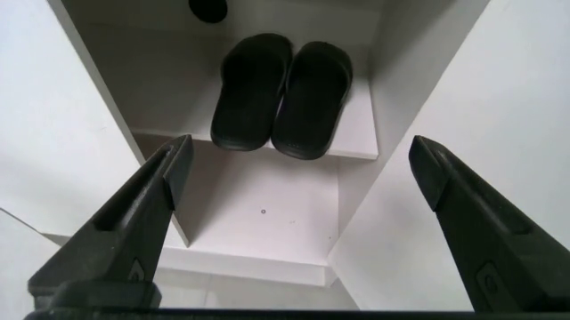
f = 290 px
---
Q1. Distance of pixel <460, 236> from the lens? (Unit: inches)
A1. 3.5 inches.

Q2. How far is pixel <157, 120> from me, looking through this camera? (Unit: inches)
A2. 13.6 inches.

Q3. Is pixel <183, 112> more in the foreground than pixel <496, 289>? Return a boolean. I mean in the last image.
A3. False

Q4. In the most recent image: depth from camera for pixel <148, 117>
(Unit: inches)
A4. 13.6 inches.

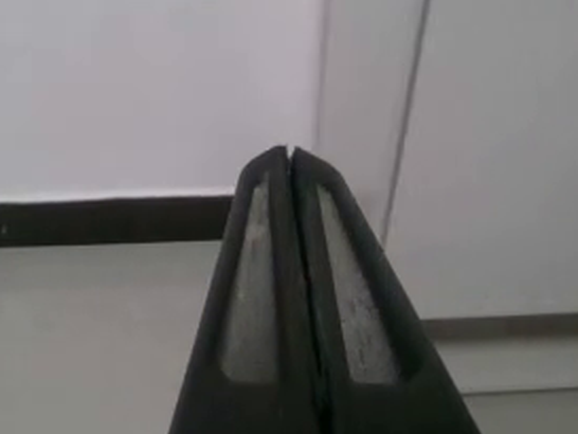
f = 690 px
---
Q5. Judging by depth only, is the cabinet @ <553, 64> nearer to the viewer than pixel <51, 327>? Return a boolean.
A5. True

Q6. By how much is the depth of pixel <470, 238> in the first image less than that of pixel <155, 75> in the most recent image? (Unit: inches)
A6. 20.9 inches.

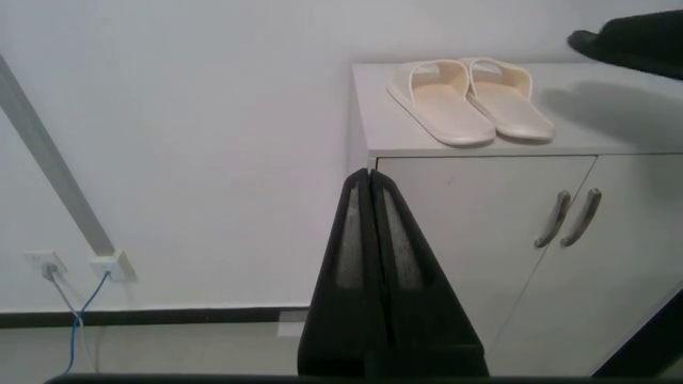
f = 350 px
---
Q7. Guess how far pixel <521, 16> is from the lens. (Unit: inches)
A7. 18.7 inches.

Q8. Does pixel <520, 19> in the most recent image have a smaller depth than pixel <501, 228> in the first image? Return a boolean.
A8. False

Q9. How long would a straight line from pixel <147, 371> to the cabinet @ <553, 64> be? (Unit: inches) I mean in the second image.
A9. 16.7 inches.

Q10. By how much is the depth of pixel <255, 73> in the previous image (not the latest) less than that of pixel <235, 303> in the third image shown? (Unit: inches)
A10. 6.8 inches.

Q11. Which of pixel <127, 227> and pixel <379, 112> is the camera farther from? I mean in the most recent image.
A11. Pixel <127, 227>.

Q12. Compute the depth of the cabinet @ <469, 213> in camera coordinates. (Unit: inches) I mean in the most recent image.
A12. 14.0 inches.

